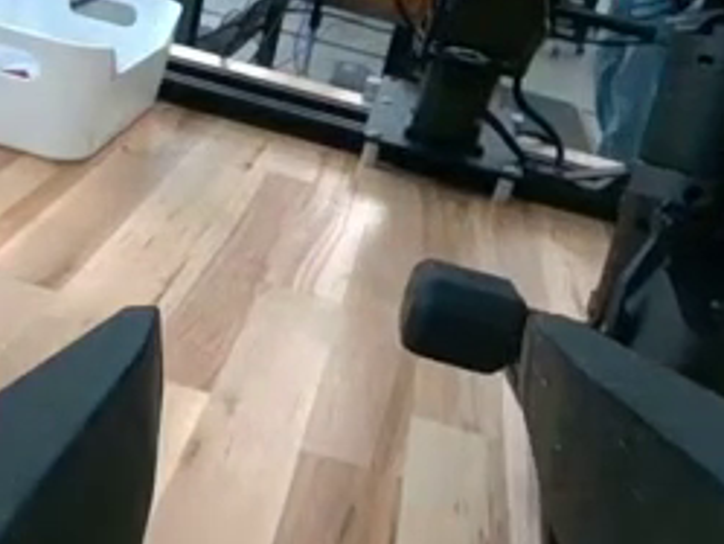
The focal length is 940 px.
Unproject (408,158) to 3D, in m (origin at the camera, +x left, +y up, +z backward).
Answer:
(-0.035, 0.090, -0.744)

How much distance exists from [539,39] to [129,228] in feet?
1.10

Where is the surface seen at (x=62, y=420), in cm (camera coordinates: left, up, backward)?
(2.4, -1.2, -7.4)

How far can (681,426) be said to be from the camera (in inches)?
3.22

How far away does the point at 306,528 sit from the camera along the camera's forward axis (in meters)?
0.36

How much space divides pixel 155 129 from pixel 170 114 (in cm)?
4.1

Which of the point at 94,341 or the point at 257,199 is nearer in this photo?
the point at 94,341

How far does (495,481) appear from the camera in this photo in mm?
416

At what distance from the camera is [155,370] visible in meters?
0.10

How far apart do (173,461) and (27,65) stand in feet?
1.25

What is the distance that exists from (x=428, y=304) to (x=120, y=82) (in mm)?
334

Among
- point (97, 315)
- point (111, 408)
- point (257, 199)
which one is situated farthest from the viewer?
point (257, 199)

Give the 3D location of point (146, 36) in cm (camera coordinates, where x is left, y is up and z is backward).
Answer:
(16.9, 18.4, -71.2)

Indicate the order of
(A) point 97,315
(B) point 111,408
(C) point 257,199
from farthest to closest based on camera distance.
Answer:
(C) point 257,199 > (A) point 97,315 > (B) point 111,408

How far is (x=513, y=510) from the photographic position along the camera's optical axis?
0.40 m

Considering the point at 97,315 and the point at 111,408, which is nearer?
the point at 111,408

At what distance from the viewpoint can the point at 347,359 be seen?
47.2cm

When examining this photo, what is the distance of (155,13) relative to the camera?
0.73m

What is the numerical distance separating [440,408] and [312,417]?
0.07 m

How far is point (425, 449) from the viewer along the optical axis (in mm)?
422

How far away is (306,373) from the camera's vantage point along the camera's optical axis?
0.45 m

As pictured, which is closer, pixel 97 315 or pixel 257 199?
pixel 97 315

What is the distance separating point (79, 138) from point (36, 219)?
0.10m
